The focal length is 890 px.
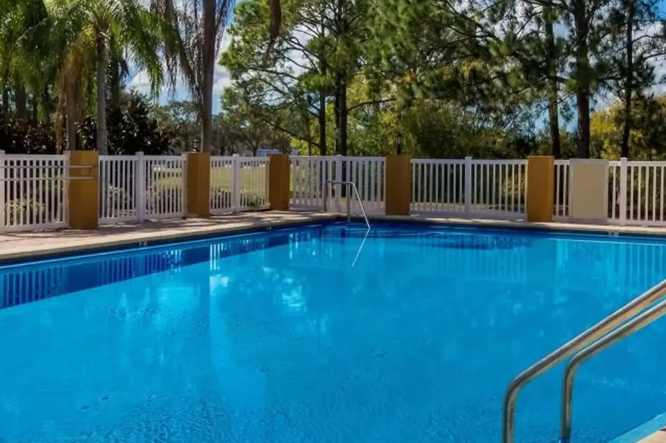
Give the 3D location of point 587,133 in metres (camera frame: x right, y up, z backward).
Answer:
(5.24, 1.86, -18.51)

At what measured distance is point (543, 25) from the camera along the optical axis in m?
18.5

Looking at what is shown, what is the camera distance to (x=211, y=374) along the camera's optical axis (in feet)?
19.3

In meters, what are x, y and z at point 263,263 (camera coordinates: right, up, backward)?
(-0.91, -0.52, -11.54)

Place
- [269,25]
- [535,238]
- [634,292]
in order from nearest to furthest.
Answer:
[634,292]
[535,238]
[269,25]

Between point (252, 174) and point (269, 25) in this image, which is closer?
point (252, 174)

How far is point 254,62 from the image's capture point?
27.1 metres

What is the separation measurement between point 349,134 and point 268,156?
38.6 feet

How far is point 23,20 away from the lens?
18264 millimetres

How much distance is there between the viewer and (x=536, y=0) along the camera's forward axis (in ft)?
60.2

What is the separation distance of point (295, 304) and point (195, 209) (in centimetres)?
769

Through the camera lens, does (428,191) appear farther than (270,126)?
No

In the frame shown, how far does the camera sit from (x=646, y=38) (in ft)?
61.8

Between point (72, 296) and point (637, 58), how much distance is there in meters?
14.1

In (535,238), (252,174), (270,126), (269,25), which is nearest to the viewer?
(535,238)

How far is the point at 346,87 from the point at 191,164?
31.9 feet

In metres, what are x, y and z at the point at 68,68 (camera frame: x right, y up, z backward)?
(-5.52, 3.21, -17.98)

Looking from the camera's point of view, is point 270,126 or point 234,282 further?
point 270,126

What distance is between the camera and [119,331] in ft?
23.6

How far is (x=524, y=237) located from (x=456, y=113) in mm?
8419

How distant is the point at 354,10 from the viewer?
23513 millimetres

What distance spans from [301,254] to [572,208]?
18.4 feet

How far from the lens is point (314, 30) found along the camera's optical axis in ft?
79.1
